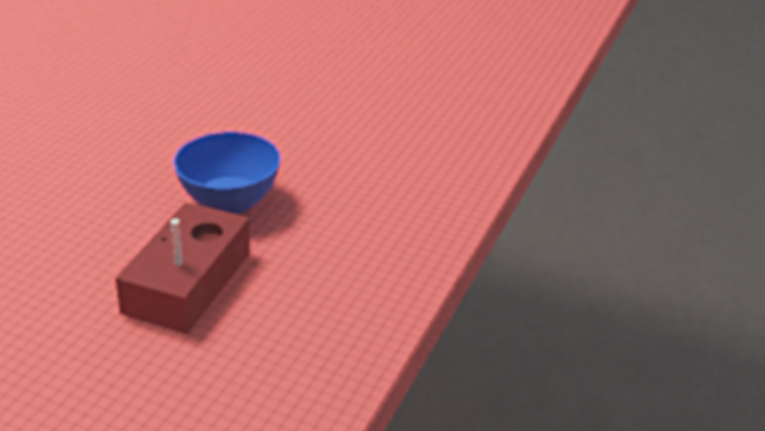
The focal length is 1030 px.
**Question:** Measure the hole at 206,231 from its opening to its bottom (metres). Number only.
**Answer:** 0.010

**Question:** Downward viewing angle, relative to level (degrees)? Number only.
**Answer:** 35

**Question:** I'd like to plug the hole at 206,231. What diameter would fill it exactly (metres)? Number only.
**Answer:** 0.024

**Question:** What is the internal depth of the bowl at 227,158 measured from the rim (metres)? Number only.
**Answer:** 0.034

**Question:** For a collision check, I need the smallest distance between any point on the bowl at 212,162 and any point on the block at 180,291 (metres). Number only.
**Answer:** 0.013

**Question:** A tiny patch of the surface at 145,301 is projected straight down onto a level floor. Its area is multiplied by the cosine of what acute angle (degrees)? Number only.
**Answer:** 90

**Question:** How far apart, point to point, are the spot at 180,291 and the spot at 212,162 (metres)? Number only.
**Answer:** 0.184

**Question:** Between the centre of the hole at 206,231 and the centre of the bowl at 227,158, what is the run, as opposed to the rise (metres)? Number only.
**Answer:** 0.086

